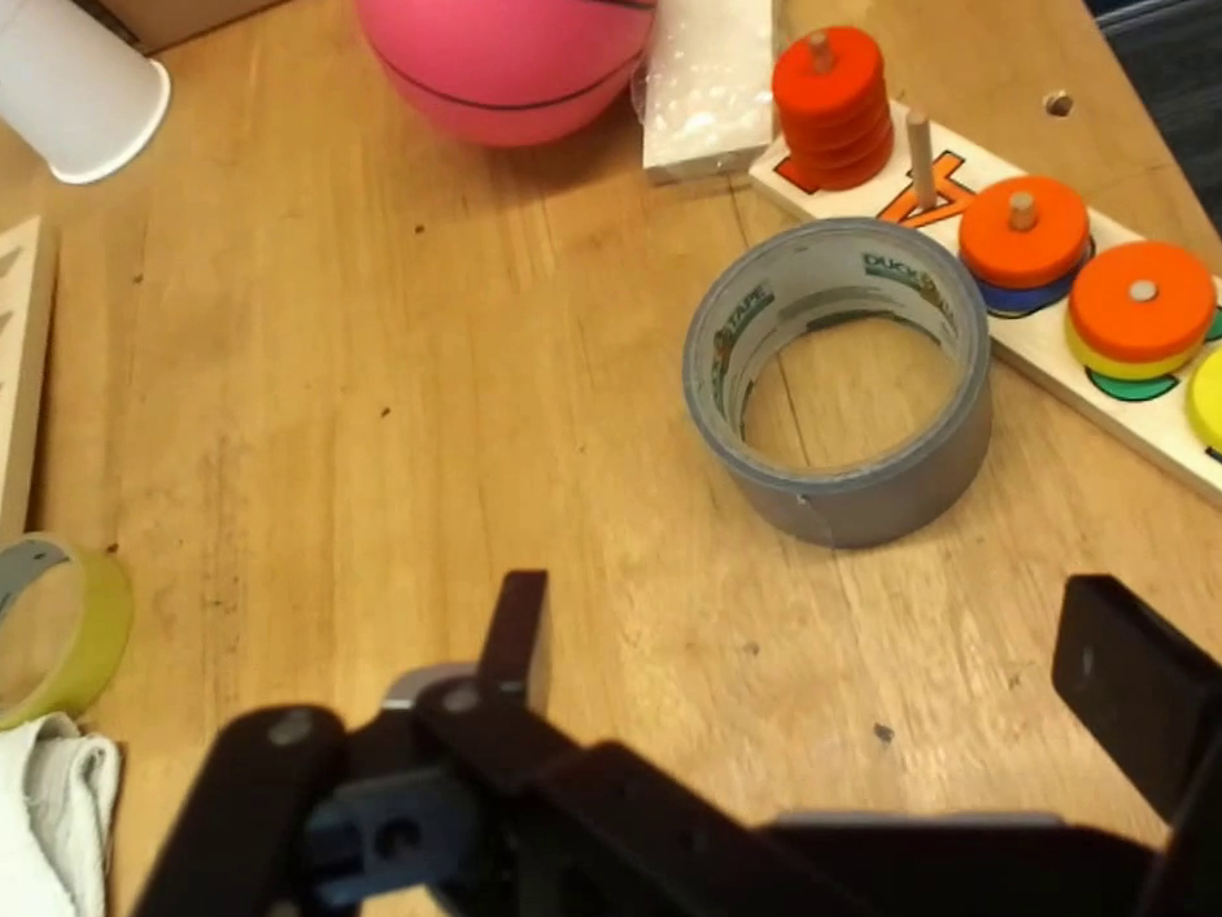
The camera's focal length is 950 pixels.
How wide do my fingers need to spread to hold the grey duct tape roll located at (884, 500)? No need to be exact. Tell me briefly.
Probably around 9cm.
need distance the grey duct tape roll located at (884, 500) to the yellow tape roll located at (104, 637)
No need to be exact. Tell me briefly.
About 32cm apart.
Distance of the yellow tape roll located at (104, 637) from the lens? No need to be exact. Tell me briefly.
Depth: 39cm.
